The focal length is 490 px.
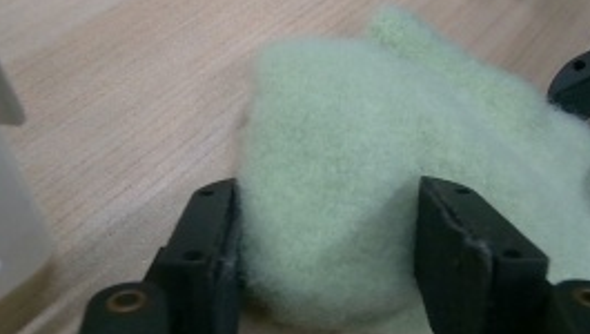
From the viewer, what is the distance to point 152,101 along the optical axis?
0.12m

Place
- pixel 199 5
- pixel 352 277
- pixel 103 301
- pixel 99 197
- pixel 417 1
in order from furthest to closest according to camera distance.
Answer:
pixel 417 1 > pixel 199 5 > pixel 99 197 > pixel 352 277 > pixel 103 301

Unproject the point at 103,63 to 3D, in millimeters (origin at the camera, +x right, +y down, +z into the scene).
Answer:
(-49, -26, 124)

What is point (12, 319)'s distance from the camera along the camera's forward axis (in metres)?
0.09

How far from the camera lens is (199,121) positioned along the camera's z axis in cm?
12.4

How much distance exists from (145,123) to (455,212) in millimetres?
78

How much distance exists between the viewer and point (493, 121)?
0.11 metres

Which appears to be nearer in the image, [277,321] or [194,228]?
[194,228]

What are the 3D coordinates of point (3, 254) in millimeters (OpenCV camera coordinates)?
(-48, 14, 78)

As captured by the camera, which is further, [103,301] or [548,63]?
[548,63]

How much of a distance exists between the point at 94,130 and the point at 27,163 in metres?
0.02

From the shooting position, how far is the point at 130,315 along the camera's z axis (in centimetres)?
6.0

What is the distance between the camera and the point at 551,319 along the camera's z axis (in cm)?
6.2

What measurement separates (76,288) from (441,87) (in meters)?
0.09

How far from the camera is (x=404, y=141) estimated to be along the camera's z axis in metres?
0.10

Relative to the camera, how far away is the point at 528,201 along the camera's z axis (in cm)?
10.0

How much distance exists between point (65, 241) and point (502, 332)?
87 millimetres

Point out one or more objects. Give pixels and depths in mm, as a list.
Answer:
- mitten (343, 159): 93 mm
